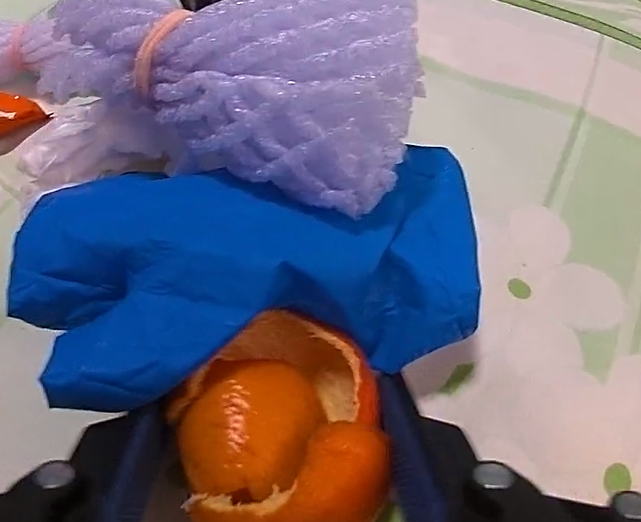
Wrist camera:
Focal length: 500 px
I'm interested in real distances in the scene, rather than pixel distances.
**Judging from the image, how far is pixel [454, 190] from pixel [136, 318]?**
The distance is about 8.5cm.

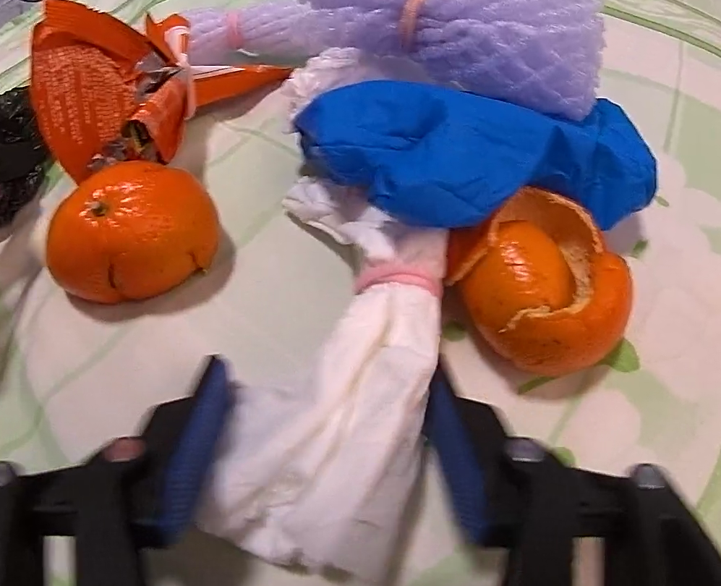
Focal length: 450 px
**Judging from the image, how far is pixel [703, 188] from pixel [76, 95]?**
The distance is about 27.0cm.

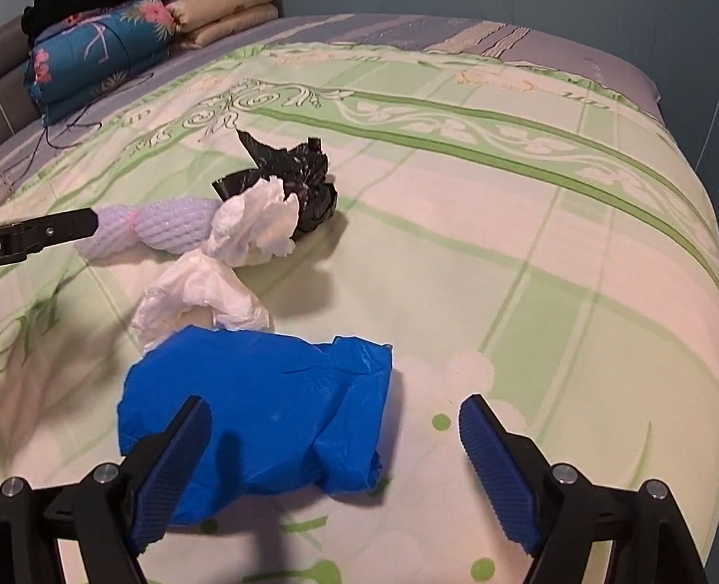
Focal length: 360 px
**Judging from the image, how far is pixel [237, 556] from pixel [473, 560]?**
The distance is about 9.3cm.

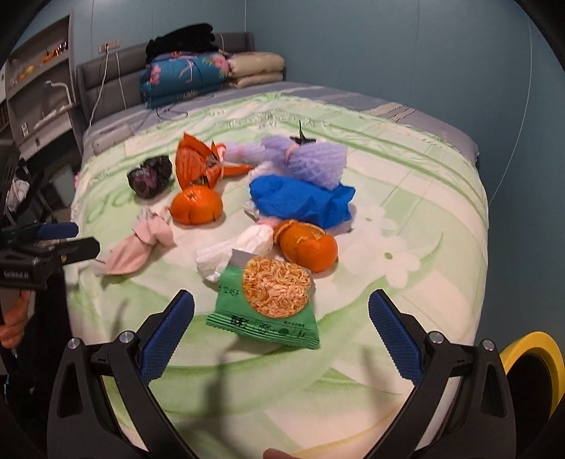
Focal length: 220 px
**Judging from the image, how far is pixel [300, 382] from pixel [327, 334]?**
The distance is about 4.3cm.

